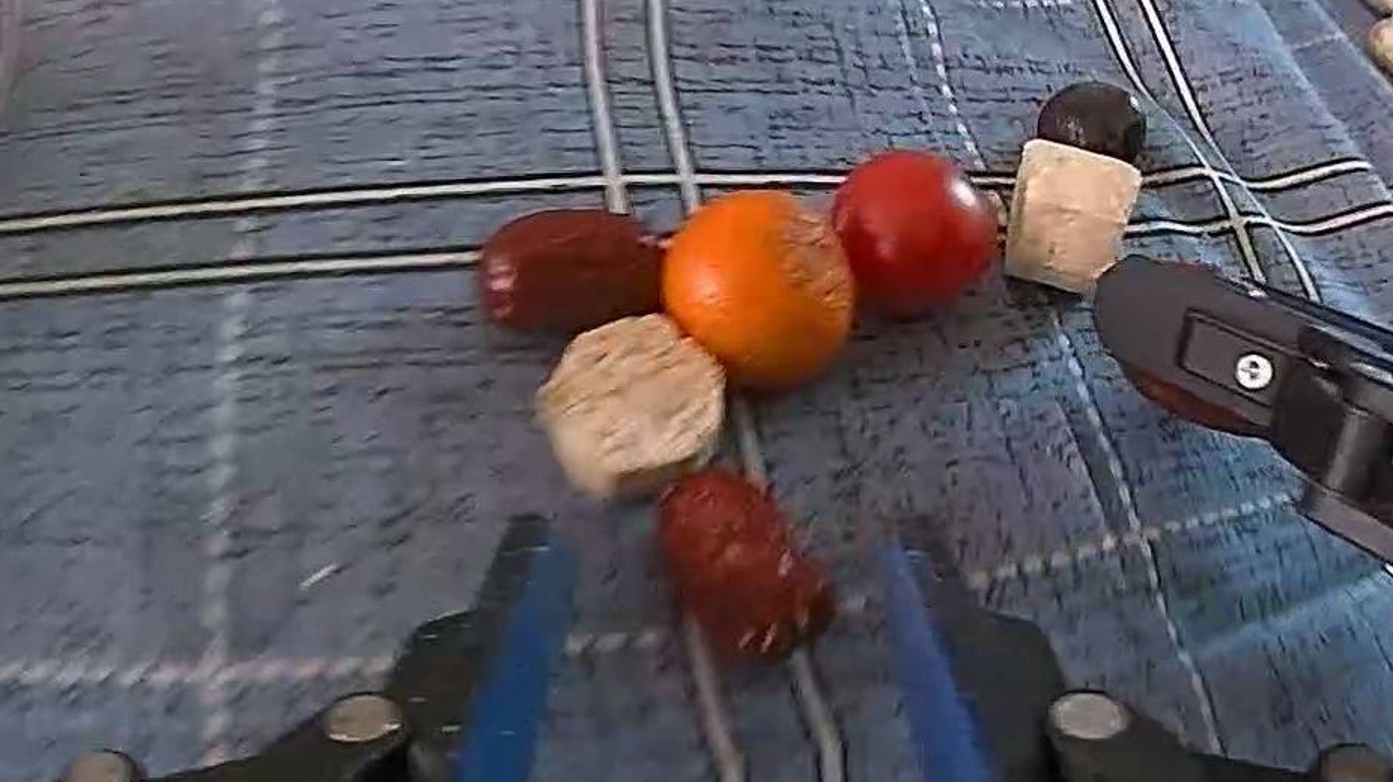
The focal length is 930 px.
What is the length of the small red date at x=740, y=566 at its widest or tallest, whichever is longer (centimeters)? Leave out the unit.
2.9
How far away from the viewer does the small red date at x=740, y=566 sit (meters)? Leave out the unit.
0.123
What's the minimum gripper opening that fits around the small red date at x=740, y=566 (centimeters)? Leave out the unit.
1.9
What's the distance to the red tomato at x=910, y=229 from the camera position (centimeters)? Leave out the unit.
16.0
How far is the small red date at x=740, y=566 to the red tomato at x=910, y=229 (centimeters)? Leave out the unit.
6.8
